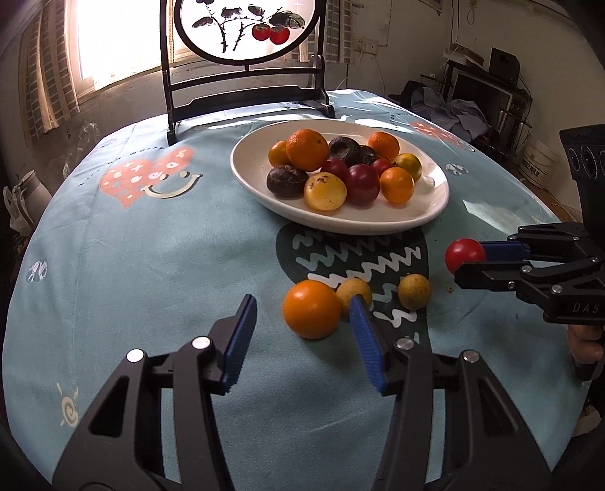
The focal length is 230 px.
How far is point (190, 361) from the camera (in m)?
0.064
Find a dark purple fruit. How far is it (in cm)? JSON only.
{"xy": [286, 181], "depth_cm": 21.2}
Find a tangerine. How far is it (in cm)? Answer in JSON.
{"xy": [396, 179], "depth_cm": 21.3}
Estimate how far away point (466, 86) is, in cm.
98.8
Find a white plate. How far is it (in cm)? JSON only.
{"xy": [250, 166], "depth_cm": 25.9}
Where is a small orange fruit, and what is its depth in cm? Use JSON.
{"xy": [312, 306], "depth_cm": 12.7}
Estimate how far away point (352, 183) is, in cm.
20.9
